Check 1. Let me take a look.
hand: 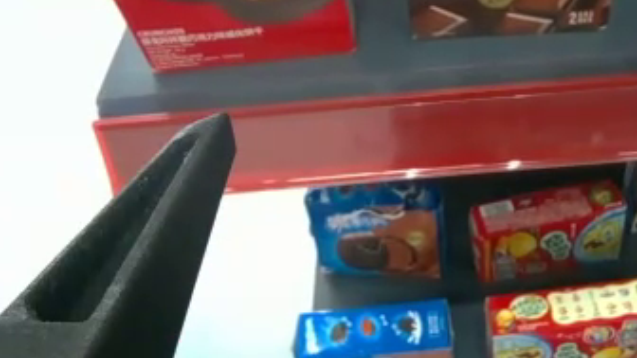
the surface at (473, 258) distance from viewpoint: 66.5 cm
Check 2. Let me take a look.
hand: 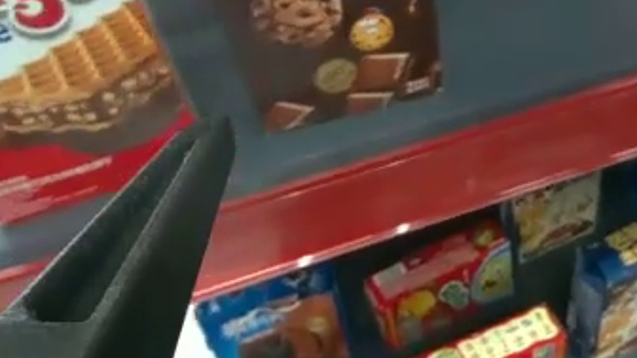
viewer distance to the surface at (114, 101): 26.6 cm
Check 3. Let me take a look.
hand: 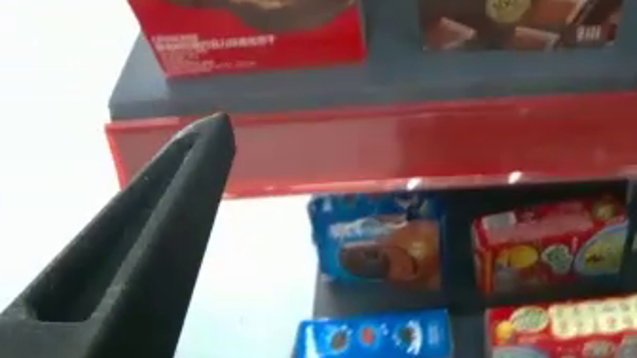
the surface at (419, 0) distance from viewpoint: 26.4 cm
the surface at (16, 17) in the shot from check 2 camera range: 23.0 cm
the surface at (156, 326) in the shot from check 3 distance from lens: 10.0 cm
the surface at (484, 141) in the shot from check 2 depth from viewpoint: 28.7 cm
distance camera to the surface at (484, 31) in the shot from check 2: 33.6 cm
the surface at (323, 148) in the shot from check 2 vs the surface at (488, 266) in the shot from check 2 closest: The surface at (323, 148) in the shot from check 2
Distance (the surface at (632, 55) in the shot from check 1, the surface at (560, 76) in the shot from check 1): 3.4 cm
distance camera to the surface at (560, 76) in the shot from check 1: 26.0 cm
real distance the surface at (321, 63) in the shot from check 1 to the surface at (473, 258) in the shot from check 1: 43.3 cm
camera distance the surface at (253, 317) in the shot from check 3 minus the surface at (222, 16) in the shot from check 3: 96.7 cm
